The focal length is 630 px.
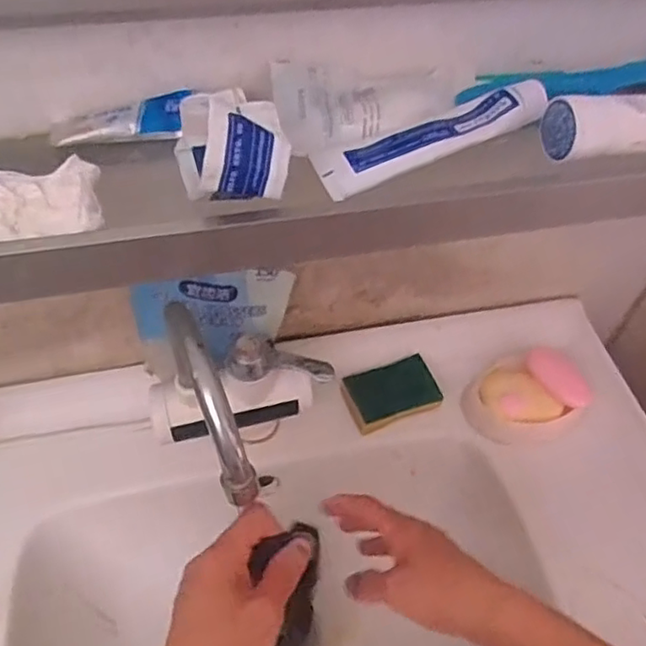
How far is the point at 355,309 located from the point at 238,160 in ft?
1.17

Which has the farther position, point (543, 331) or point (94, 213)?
point (543, 331)

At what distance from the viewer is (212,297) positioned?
57.0 cm

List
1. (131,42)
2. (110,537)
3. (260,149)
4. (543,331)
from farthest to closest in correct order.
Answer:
1. (543,331)
2. (110,537)
3. (131,42)
4. (260,149)

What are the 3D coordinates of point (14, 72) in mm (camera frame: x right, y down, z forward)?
(-196, -159, 401)

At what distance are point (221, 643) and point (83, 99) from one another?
358mm

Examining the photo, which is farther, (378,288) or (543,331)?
(543,331)

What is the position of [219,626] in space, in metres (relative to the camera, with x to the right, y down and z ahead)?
(-0.062, 0.183, 0.381)

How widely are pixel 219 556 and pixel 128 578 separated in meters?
0.32

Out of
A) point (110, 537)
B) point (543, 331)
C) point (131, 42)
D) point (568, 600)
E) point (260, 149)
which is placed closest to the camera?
point (260, 149)

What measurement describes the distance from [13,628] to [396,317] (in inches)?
18.68

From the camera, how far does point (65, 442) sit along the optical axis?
67.8cm

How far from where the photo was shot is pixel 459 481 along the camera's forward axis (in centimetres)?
68.6

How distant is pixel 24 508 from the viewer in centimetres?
62.4

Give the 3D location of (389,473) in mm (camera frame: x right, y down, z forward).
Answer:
(75, 171, 718)

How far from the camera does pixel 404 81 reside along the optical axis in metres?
0.46

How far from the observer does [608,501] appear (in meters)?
0.63

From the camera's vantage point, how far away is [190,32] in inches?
16.09

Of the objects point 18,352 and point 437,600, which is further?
point 18,352

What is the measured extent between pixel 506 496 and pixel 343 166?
39.6cm

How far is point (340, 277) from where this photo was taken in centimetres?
65.5

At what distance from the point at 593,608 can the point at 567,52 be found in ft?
1.60

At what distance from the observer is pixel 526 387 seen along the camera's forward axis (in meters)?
0.66
